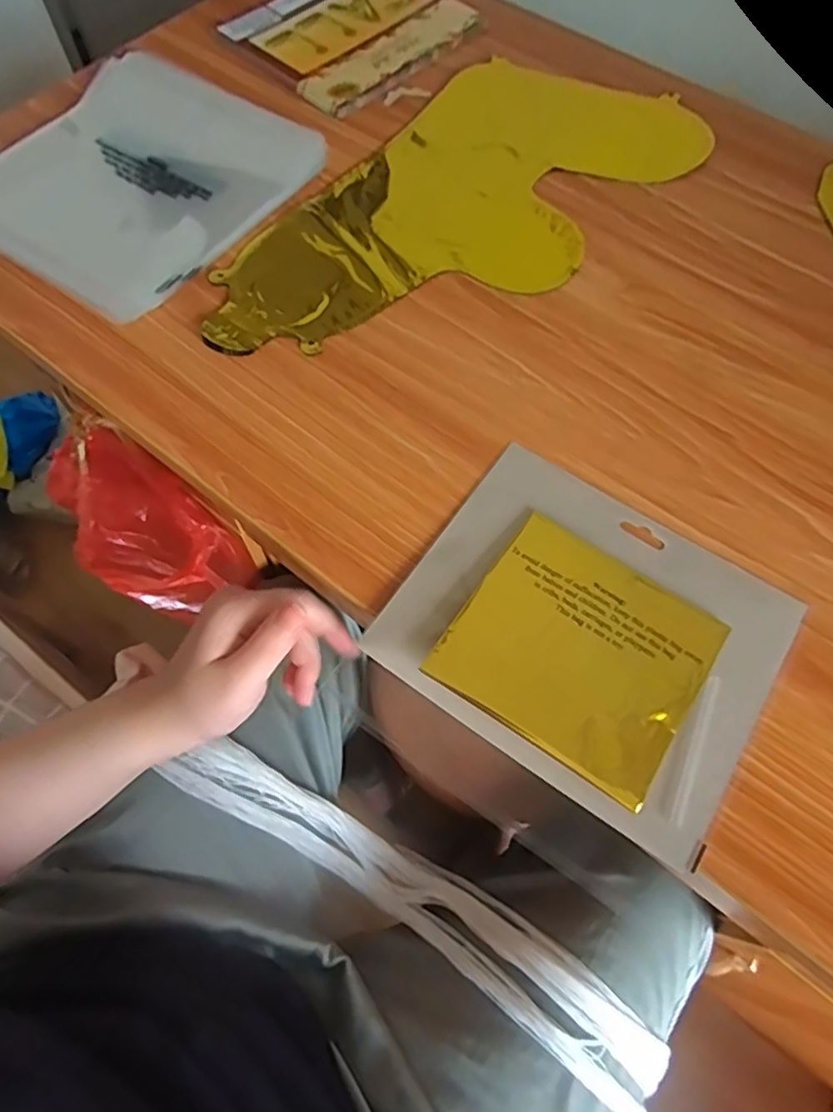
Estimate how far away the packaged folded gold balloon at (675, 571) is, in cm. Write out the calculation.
Edge pixels: (440, 533), (748, 743)
True size ≈ 20.1 cm
Apparent size = √((748 - 440)² + (743 - 533)²) = 373 px
Focal length ≈ 630 px
Distance = focal length · true size / apparent size = 630 · 20.1 / 373 = 33.9 cm
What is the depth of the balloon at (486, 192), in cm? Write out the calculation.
Edge pixels: (203, 338), (712, 134)
True size ≈ 40.6 cm
Apparent size = √((712 - 203)² + (338 - 134)²) = 548 px
Distance = focal length · true size / apparent size = 630 · 40.6 / 548 = 46.7 cm
